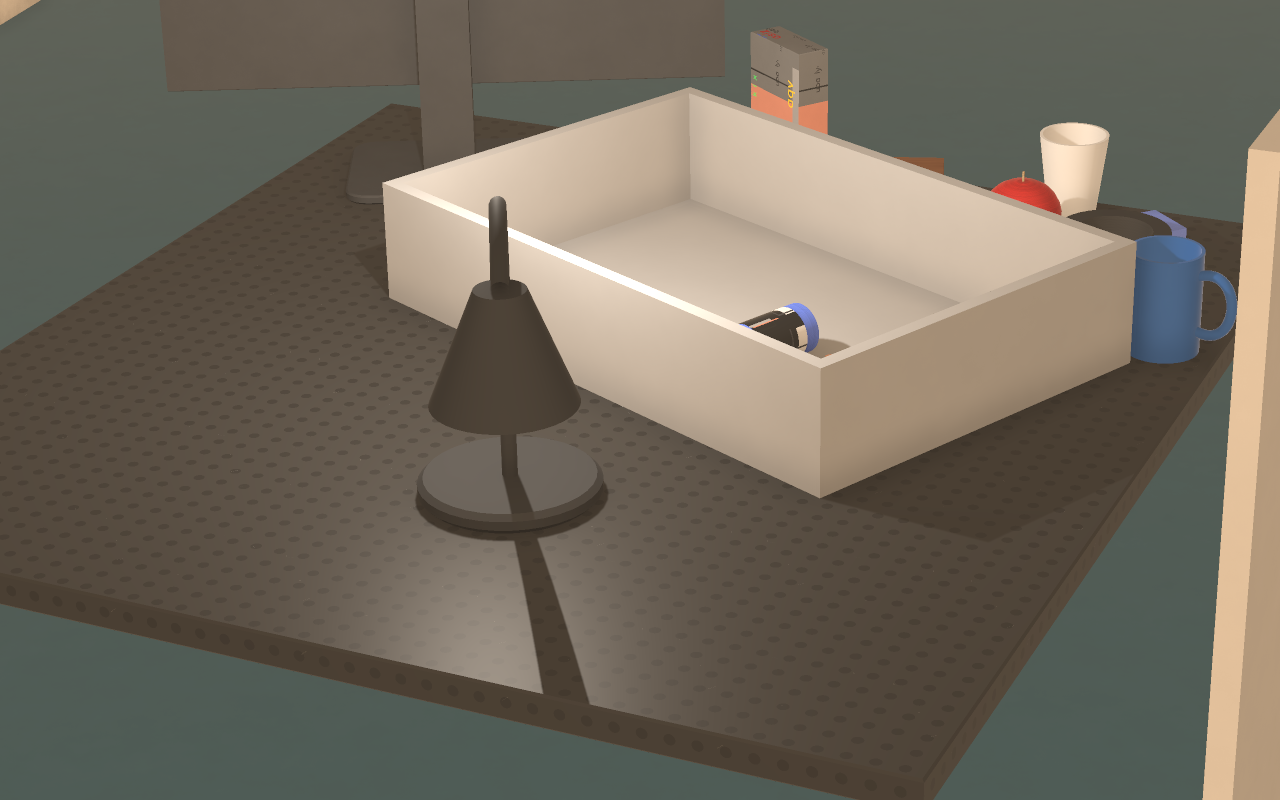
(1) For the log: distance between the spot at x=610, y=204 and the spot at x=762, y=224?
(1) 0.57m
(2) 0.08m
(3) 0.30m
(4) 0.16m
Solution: (4)
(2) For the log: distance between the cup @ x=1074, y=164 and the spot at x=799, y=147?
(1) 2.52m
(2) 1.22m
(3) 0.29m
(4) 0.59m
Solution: (3)
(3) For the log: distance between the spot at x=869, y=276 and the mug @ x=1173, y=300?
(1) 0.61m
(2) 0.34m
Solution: (2)
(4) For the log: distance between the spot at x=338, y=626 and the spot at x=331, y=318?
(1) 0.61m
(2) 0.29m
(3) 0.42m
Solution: (1)
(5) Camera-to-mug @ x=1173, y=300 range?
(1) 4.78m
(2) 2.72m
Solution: (2)
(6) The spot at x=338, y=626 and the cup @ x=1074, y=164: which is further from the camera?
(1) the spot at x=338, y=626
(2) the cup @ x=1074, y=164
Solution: (2)
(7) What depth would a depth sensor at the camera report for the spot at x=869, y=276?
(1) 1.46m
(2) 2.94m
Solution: (2)
